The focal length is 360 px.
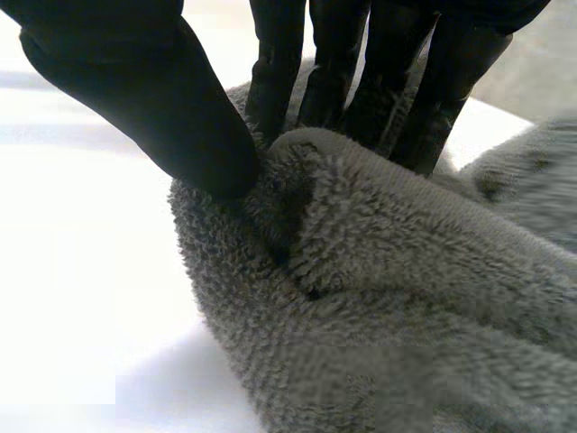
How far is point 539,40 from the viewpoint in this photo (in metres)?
0.658

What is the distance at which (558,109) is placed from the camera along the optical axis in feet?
2.098

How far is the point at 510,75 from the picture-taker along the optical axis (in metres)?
0.711

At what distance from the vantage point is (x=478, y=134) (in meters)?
0.566

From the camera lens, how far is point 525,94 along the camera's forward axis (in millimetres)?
689
